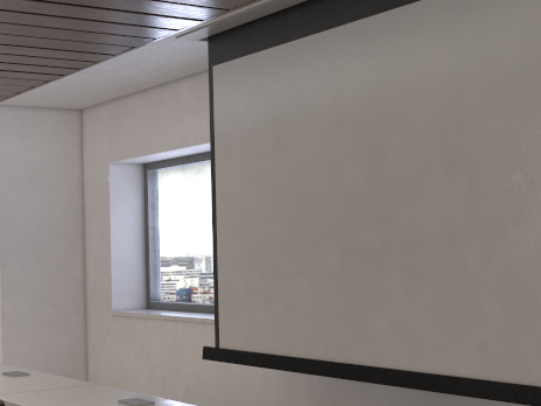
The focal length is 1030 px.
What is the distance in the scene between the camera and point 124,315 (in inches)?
379

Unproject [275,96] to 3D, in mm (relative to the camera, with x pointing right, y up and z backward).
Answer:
(33, 664, -6466)

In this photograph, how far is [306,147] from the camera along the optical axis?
6.20 m

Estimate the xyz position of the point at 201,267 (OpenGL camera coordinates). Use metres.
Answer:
(-0.63, -0.59, -9.33)

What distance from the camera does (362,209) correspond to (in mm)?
5754

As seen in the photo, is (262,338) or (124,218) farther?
(124,218)

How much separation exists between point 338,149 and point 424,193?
77 centimetres

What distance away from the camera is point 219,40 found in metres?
7.03

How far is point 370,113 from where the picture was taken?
5703 millimetres

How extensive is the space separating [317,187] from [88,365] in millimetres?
5039

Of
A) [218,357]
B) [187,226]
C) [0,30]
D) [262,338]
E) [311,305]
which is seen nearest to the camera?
[0,30]

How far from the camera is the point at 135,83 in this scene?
8953mm

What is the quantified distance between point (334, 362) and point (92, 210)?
4.88 meters

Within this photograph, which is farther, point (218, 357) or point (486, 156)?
point (218, 357)

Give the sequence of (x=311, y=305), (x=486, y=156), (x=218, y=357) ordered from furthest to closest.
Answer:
(x=218, y=357)
(x=311, y=305)
(x=486, y=156)

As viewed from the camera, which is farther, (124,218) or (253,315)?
(124,218)

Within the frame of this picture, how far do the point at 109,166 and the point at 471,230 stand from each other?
553 centimetres

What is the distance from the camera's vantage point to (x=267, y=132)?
654 centimetres

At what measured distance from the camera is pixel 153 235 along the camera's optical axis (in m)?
10.1

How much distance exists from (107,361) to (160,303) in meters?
0.77

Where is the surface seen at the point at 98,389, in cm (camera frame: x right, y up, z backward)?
(-86, -93, -516)

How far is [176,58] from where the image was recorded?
25.8 feet

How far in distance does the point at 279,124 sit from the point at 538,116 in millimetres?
2083
